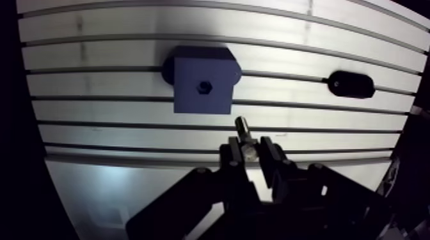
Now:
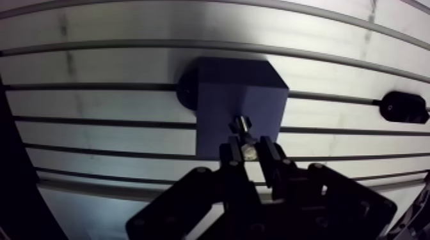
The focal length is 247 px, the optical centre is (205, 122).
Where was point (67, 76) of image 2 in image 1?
[80, 62]
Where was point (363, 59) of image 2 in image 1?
[307, 44]
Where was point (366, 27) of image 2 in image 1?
[306, 19]
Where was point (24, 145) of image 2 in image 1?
[37, 122]
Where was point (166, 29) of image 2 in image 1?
[154, 26]
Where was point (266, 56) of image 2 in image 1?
[226, 44]
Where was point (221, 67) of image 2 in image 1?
[192, 50]
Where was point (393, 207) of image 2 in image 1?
on the gripper
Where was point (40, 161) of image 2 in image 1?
[50, 136]
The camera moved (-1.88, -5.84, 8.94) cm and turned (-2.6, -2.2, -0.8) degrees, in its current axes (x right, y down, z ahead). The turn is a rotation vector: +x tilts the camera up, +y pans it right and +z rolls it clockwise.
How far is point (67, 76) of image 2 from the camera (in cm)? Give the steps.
Match in image 1: (80, 62)
Lens distortion: too large to triangulate
Estimated depth ≈ 25.2 cm
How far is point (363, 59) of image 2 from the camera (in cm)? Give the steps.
Match in image 1: (307, 44)
Lens distortion: too large to triangulate
Estimated depth ≈ 24.6 cm
